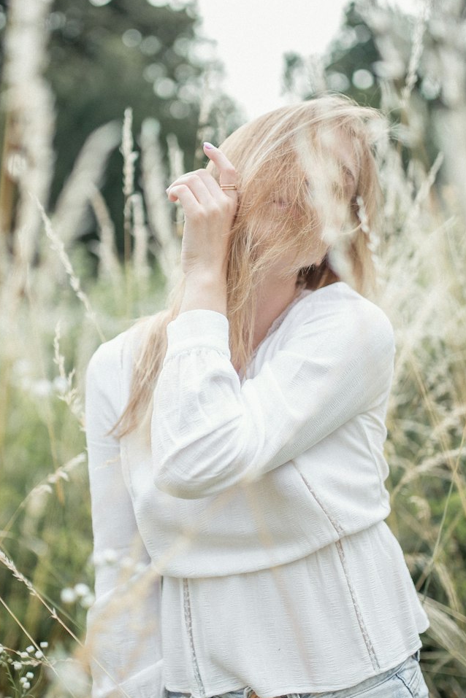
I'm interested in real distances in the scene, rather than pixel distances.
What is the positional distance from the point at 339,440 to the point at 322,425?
0.08 meters

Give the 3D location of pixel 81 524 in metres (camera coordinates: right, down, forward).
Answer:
(-0.46, 0.53, 2.07)

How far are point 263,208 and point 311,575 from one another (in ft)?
1.87

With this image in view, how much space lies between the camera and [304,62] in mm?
1639

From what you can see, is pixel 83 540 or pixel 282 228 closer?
pixel 282 228

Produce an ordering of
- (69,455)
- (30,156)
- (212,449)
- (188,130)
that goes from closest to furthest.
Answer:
(212,449) → (30,156) → (69,455) → (188,130)

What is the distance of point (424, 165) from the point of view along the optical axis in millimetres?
2127

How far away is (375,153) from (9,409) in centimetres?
153

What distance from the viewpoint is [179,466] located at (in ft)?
2.96

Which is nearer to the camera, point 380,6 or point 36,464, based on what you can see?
point 380,6

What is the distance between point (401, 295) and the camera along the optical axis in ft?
5.16

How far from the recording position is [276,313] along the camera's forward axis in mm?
1195

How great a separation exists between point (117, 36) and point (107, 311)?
52.8ft

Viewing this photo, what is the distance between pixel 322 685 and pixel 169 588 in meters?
0.27

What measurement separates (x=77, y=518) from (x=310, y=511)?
4.27 ft

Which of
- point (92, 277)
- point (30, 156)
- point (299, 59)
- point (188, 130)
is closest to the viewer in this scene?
point (30, 156)

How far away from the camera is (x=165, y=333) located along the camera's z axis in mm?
1148

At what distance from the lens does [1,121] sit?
1.55 meters

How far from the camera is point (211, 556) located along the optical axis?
100cm

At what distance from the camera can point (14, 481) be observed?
2225 millimetres

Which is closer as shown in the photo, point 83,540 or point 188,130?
point 83,540

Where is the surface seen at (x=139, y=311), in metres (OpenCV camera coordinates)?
(-0.32, -0.13, 2.39)

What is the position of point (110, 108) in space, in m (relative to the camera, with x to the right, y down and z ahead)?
(-3.00, -5.91, 16.89)
